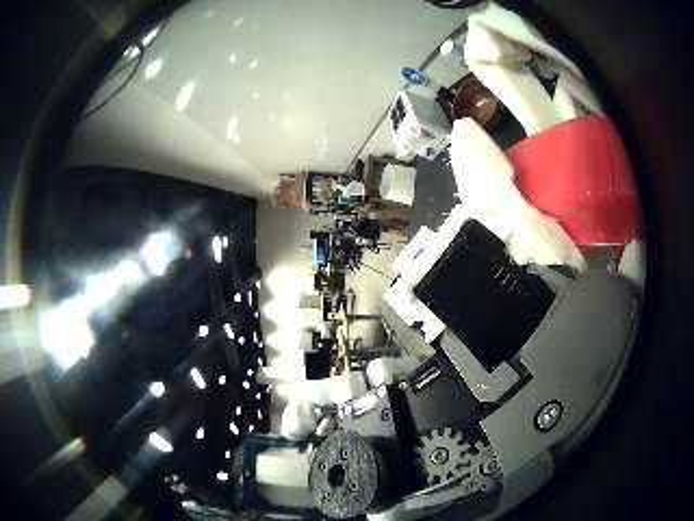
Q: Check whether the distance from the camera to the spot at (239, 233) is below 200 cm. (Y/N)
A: N
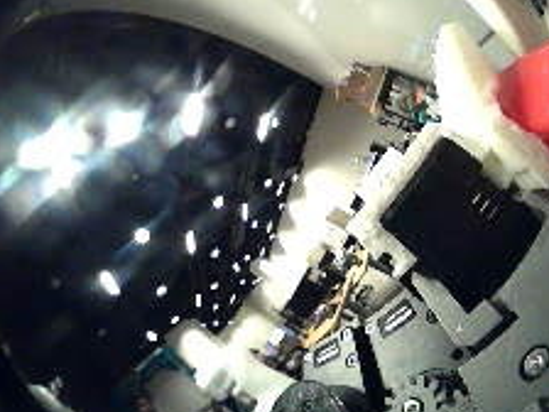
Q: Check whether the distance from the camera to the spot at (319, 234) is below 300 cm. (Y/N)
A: N
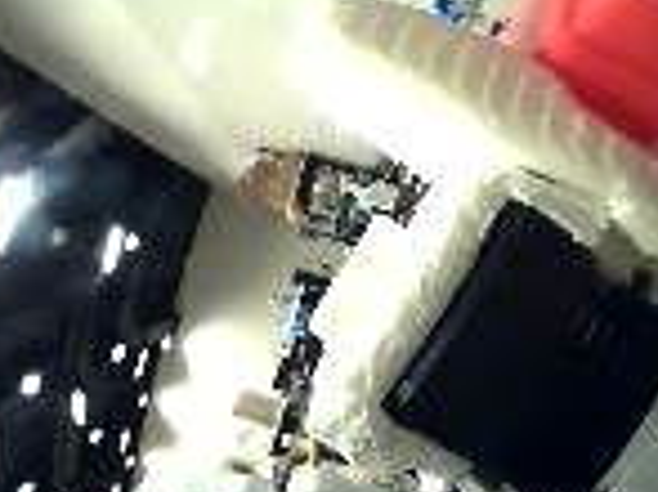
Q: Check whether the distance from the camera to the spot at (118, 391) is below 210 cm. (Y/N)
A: N
